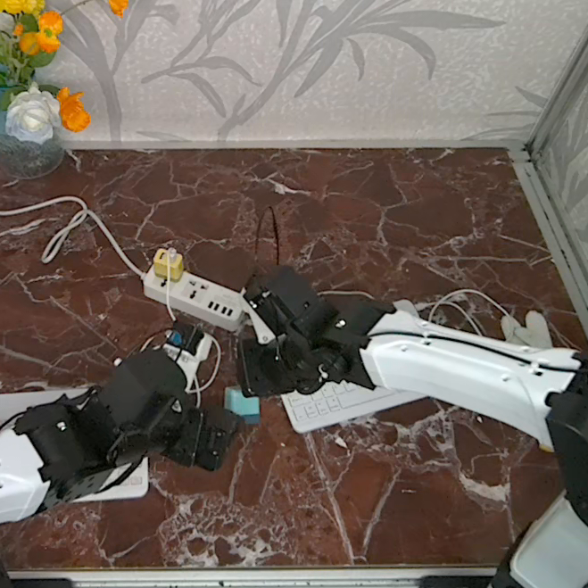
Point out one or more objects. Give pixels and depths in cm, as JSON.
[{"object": "glass vase with flowers", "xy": [27, 120], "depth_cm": 90.1}]
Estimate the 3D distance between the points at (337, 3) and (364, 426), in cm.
64.5
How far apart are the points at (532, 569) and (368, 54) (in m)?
0.790
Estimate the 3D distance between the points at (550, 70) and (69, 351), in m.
0.943
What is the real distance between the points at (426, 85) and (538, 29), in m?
0.195
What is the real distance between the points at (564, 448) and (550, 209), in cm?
83.7
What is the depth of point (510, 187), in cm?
117.5
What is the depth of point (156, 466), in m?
0.861
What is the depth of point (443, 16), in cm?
106.7
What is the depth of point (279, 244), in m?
1.092
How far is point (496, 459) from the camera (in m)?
0.870
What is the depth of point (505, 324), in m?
0.995
